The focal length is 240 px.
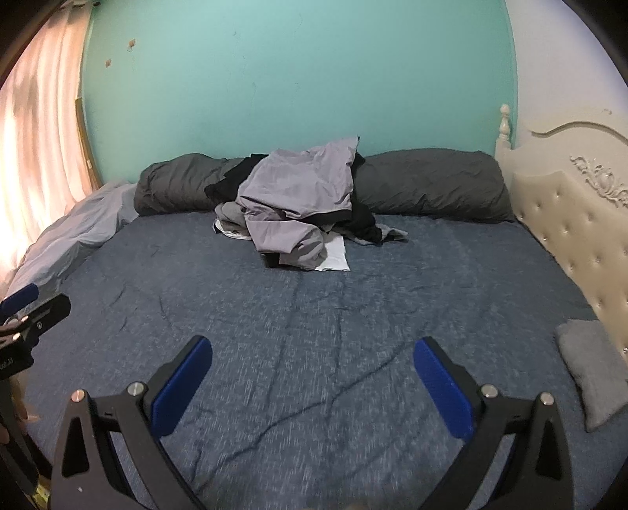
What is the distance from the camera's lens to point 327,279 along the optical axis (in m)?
0.61

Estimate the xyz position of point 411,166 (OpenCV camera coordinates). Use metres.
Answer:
(0.386, -0.410, 0.847)

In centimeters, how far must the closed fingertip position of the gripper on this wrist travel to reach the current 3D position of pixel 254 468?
30.2

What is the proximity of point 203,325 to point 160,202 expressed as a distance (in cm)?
81.7

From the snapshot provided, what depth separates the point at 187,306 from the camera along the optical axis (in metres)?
0.54

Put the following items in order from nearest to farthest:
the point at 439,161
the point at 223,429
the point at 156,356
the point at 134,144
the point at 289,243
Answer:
the point at 223,429, the point at 156,356, the point at 289,243, the point at 439,161, the point at 134,144

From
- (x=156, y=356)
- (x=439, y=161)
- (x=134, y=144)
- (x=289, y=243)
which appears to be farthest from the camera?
(x=134, y=144)

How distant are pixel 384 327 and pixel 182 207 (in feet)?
3.28

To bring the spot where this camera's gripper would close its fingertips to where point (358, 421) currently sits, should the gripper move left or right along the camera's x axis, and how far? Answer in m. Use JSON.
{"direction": "right", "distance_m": 0.068}

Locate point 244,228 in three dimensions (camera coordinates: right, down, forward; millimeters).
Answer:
(-236, -135, 772)

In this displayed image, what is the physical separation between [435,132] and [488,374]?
1025 millimetres

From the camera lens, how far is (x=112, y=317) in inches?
19.39

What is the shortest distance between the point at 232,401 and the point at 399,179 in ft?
2.93

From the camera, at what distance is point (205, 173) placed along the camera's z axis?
96.1 cm

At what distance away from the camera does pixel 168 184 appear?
3.035 ft

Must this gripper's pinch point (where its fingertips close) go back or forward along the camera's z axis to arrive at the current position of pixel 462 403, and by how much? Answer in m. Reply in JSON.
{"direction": "back", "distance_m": 0.066}

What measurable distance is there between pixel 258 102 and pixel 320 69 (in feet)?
1.12

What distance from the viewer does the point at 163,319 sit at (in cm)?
50.0

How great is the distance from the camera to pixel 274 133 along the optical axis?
103.8cm

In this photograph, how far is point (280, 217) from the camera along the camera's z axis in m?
0.69

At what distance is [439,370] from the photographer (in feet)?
0.27

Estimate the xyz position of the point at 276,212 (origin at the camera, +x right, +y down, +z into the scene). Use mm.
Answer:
(-112, -163, 679)

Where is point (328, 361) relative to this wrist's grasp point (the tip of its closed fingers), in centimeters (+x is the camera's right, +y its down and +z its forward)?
(2.3, 13.2, 28.9)

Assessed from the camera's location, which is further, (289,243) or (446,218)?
(446,218)

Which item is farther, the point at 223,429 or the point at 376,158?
the point at 376,158

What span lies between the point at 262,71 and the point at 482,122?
3.555ft

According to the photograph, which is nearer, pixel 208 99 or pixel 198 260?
pixel 198 260
